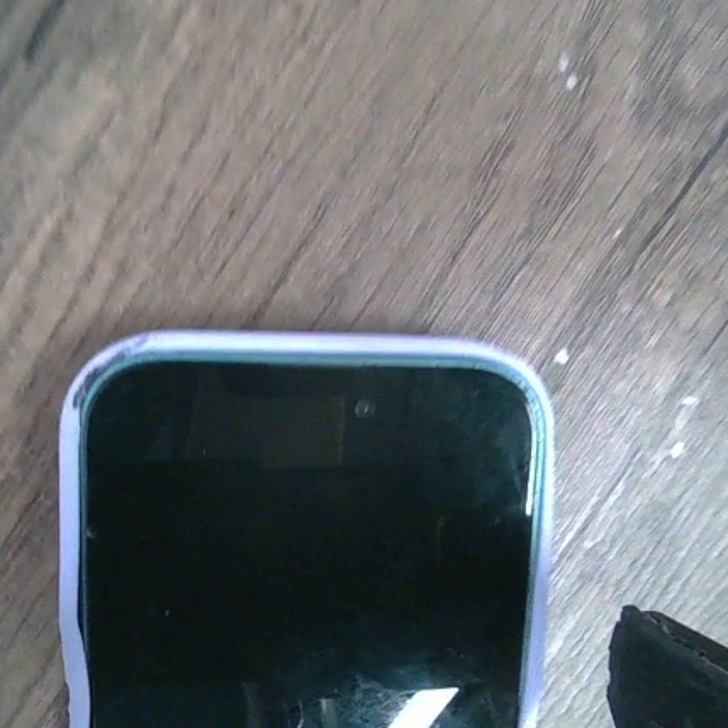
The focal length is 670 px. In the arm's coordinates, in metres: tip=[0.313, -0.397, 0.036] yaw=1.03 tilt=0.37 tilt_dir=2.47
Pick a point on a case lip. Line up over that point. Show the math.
Case lip: pixel (265, 347)
Where the gripper would land: (297, 624)
Offset right in the picture ~ -0.004 m
Offset up in the picture ~ 0.044 m
Picture right, in the arm's axes = (cos(yaw), sin(yaw)) = (cos(1.03), sin(1.03)) = (0.515, 0.857)
Picture up, in the arm's axes = (-sin(yaw), cos(yaw)) = (-0.857, 0.515)
Move = offset right * picture right + offset up * picture up = -0.004 * (0.515, 0.857) + 0.044 * (-0.857, 0.515) = (-0.040, 0.019) m
Goal = tip + move = (0.313, -0.397) + (-0.040, 0.019) = (0.273, -0.378) m
Distance to move = sqrt((-0.040)**2 + 0.019**2) = 0.044 m
Lined up before moving (within 0.02 m)? 0.044 >= 0.02, so no
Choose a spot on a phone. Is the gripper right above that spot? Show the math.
Phone: pixel (308, 516)
Where the gripper would land: (297, 624)
Offset right in the picture ~ 0.001 m
Offset up in the picture ~ 0.017 m
Picture right, in the arm's axes = (cos(yaw), sin(yaw)) = (cos(1.03), sin(1.03)) = (0.515, 0.857)
Picture up, in the arm's axes = (-sin(yaw), cos(yaw)) = (-0.857, 0.515)
Move = offset right * picture right + offset up * picture up = 0.001 * (0.515, 0.857) + 0.017 * (-0.857, 0.515) = (-0.014, 0.010) m
Goal = tip + move = (0.313, -0.397) + (-0.014, 0.010) = (0.299, -0.387) m
Distance to move = sqrt((-0.014)**2 + 0.010**2) = 0.017 m
Lined up (within 0.02 m)? 0.017 < 0.02, so yes
